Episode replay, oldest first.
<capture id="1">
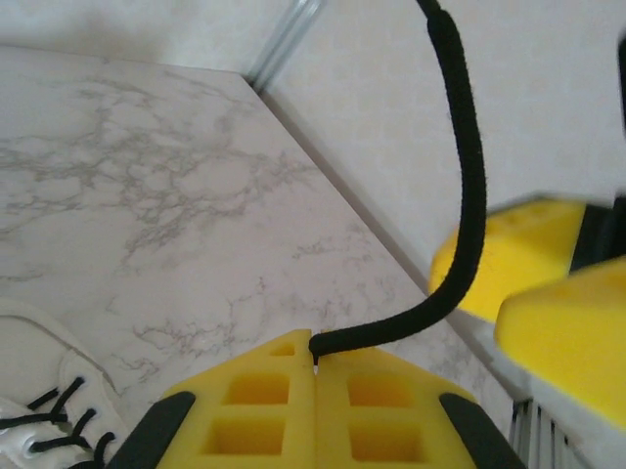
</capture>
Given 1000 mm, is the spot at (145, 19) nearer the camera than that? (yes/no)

yes

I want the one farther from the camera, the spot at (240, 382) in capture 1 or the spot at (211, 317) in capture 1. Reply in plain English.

I think the spot at (211, 317) in capture 1.

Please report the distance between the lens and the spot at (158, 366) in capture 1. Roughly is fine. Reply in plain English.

289 mm or so.

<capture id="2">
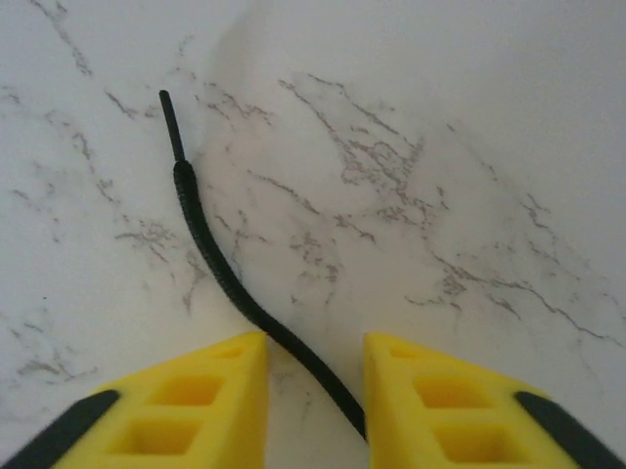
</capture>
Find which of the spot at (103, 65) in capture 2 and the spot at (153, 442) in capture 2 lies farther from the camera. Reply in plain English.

I'd go with the spot at (103, 65) in capture 2.

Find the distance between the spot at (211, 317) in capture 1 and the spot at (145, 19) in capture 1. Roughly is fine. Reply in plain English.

Roughly 381 mm in a straight line.

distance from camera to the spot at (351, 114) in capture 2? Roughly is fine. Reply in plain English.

Around 93 mm.

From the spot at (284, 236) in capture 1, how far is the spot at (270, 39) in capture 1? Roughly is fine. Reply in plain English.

Best guess: 388 mm.

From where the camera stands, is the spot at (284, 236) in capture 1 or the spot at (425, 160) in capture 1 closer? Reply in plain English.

The spot at (284, 236) in capture 1 sits closer.

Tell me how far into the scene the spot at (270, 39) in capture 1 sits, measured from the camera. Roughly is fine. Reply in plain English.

Depth: 659 mm.

